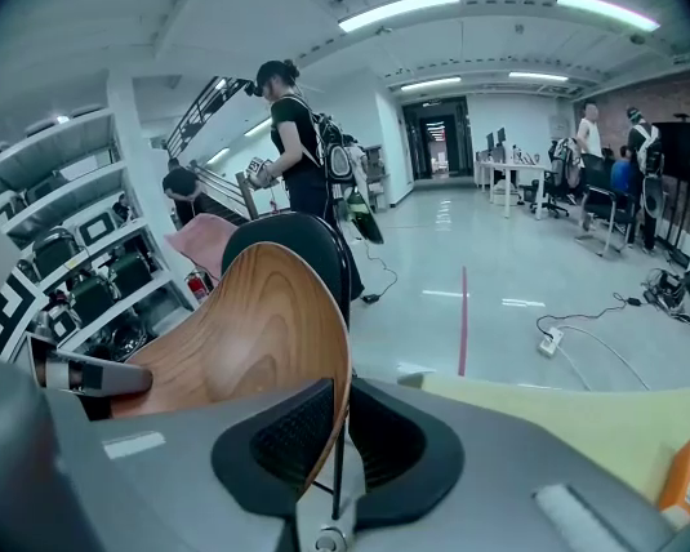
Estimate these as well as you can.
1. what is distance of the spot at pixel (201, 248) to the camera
roughly 89.7 centimeters
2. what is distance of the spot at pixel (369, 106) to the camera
roughly 300.4 centimeters
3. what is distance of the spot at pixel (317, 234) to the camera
roughly 36.7 centimeters
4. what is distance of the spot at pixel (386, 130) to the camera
roughly 332.3 centimeters
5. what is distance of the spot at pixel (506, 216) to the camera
roughly 225.1 centimeters
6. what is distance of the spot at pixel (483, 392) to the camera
roughly 30.7 centimeters
